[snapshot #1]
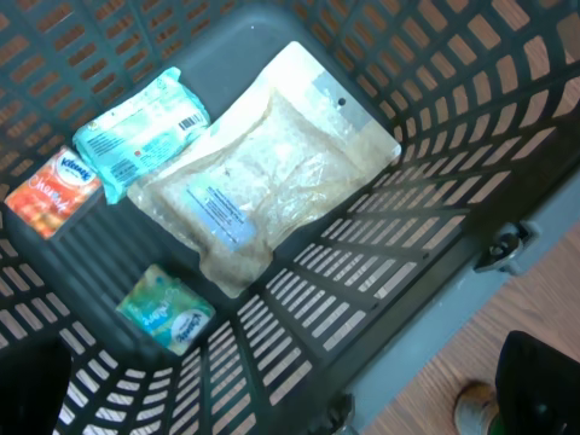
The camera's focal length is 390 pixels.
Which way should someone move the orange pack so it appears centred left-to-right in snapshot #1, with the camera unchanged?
right
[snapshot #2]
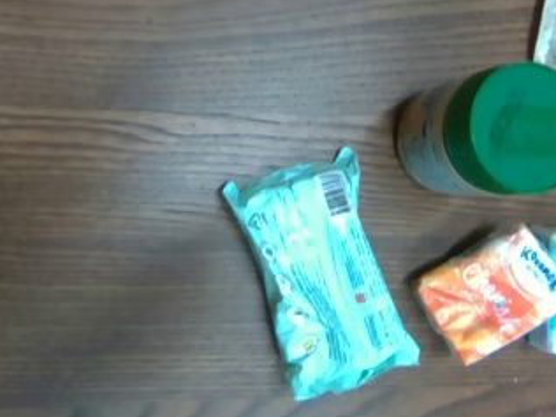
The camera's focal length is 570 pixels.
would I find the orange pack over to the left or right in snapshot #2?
right
